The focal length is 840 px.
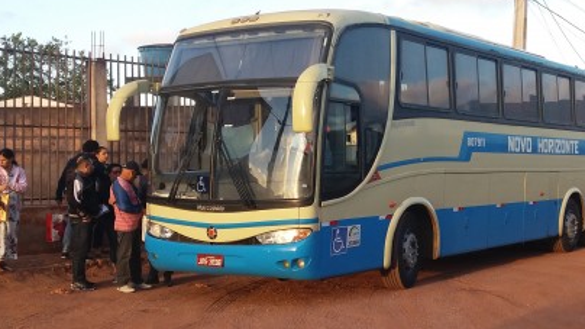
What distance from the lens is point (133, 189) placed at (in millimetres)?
10983

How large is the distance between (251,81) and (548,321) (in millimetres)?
4236

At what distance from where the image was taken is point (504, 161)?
44.0 ft

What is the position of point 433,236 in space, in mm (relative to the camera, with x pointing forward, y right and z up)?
(11519, 1950, -999)

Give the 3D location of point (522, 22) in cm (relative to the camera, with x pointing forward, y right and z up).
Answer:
(2365, 655, 405)

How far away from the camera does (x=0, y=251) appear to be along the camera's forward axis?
1146cm

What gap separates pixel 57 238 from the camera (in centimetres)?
1348

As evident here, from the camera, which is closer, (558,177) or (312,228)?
(312,228)

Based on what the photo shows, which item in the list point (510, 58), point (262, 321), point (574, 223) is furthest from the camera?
point (574, 223)

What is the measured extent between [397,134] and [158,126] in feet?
9.90

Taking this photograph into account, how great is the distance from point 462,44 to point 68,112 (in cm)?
685

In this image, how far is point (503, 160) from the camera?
13.4 metres

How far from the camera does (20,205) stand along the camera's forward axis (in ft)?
40.6

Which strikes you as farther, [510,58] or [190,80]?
[510,58]

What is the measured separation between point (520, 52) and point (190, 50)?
6.47 m

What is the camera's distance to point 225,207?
9.45m

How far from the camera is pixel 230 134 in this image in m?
9.52

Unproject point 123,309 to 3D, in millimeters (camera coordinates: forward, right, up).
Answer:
(9653, -1936, -1661)

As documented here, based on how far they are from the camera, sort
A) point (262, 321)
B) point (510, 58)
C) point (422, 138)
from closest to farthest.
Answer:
point (262, 321) → point (422, 138) → point (510, 58)

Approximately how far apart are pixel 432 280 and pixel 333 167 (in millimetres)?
3226

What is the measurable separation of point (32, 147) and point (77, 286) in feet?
12.2

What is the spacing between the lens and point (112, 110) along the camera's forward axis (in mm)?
10240

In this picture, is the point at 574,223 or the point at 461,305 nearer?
the point at 461,305
